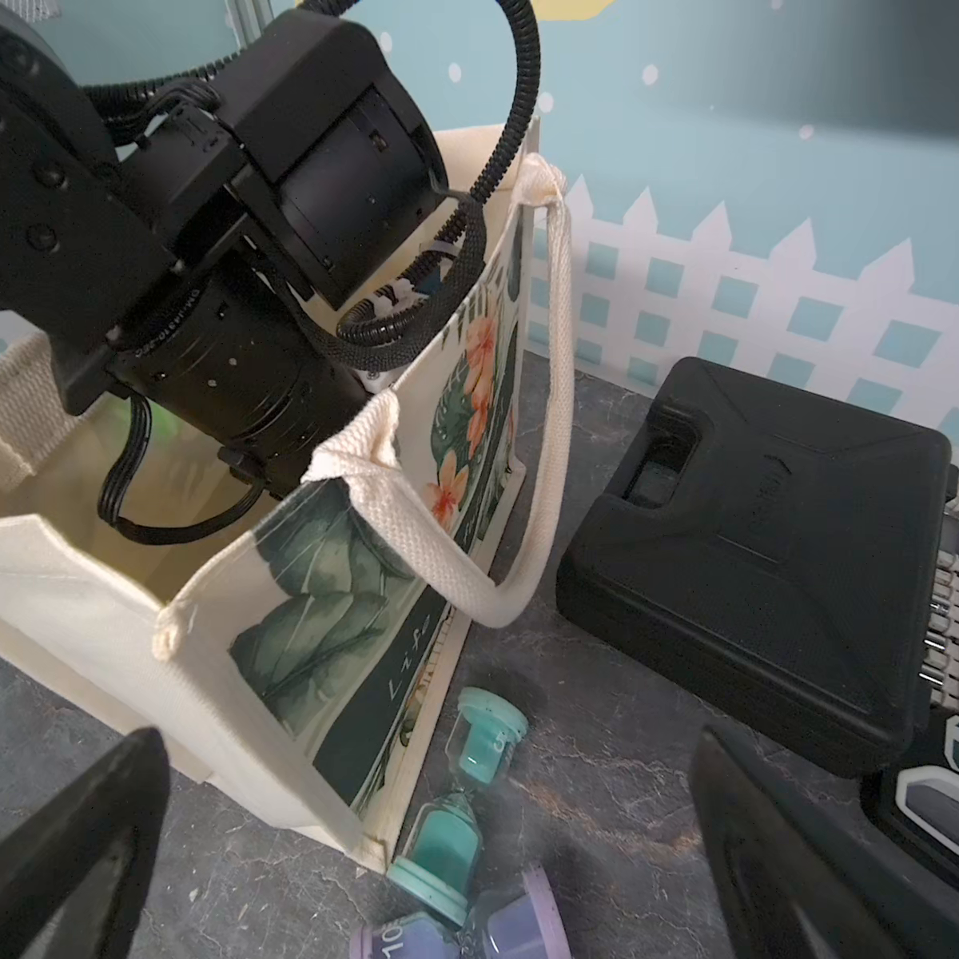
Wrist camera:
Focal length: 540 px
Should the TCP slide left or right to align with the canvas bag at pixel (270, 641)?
To grasp the canvas bag, the jaws have to slide left.
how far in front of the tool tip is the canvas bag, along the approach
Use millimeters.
The remaining forward travel before the fingers are even with the canvas bag is 60 millimetres.
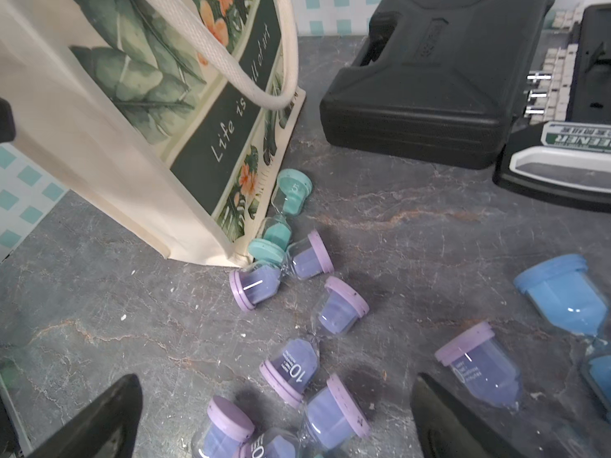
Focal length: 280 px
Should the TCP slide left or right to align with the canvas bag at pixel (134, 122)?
To grasp the canvas bag, the jaws have to slide left.
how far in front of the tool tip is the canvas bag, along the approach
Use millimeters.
The remaining forward travel before the fingers are even with the canvas bag is 139 millimetres.
